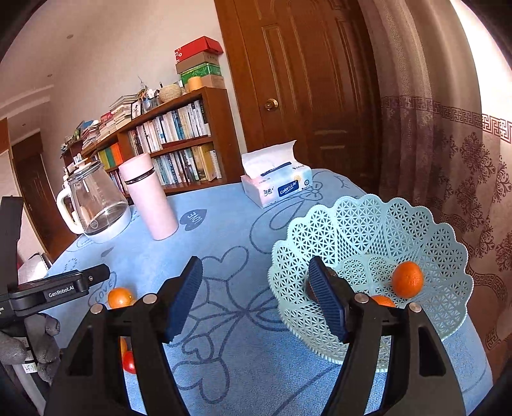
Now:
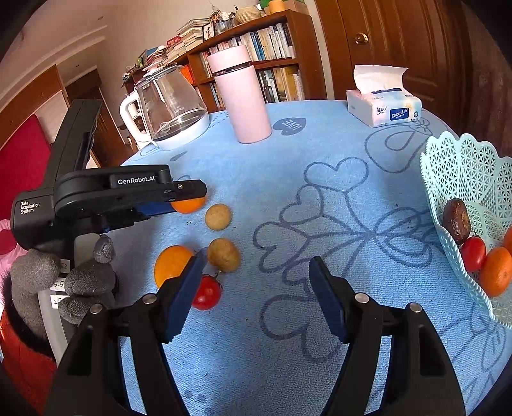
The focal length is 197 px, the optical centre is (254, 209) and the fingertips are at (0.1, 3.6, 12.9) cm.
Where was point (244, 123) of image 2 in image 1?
[153, 222]
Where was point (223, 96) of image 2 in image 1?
[134, 200]
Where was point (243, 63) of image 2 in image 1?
[148, 172]
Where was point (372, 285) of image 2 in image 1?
[245, 349]
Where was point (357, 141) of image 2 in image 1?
[244, 228]
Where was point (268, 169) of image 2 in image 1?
[170, 266]
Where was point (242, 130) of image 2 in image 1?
[153, 228]
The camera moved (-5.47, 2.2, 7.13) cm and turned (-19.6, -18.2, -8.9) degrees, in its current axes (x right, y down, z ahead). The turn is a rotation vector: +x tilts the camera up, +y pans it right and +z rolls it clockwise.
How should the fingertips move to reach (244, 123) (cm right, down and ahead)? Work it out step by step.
Same point in image 1: (153, 222)
Lens distortion: too large to triangulate
Estimated depth ≈ 29.5 cm
Right of the camera ≈ -1.6 cm
Down from the camera ≈ -13.9 cm
Offset = (right, down, depth) - fingertips = (-1.6, -13.9, 29.5) - (0.1, 3.6, 12.9) = (-1.7, -17.5, 16.6) cm
Between the fingers? no
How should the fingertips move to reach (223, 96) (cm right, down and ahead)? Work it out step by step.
Same point in image 1: (134, 200)
Lens distortion: too large to triangulate
Estimated depth ≈ 27.2 cm
Right of the camera ≈ -4.9 cm
Down from the camera ≈ -17.9 cm
Offset = (right, down, depth) - fingertips = (-4.9, -17.9, 27.2) - (0.1, 3.6, 12.9) = (-5.0, -21.5, 14.3) cm
Between the fingers? no
